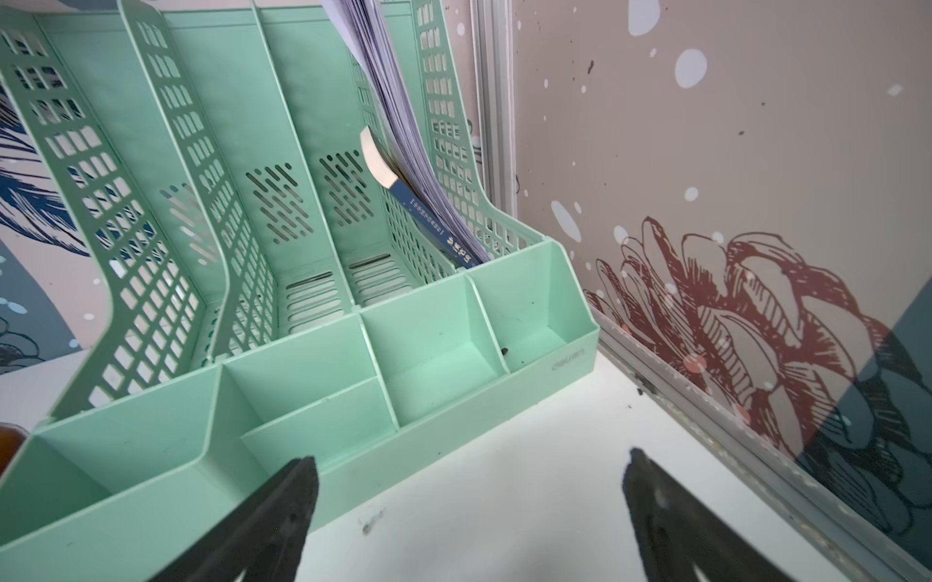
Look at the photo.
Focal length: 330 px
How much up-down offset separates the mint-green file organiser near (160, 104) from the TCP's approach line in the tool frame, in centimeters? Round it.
Around 9 centimetres up, I think.
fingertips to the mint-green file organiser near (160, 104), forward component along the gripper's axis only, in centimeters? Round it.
Roughly 21 centimetres.
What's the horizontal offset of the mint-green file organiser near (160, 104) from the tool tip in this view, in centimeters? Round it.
Roughly 23 centimetres left.
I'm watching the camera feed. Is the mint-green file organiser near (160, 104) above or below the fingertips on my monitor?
The mint-green file organiser near (160, 104) appears above the fingertips in the photo.
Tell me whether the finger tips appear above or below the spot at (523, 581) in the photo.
The finger tips appear above the spot at (523, 581) in the photo.
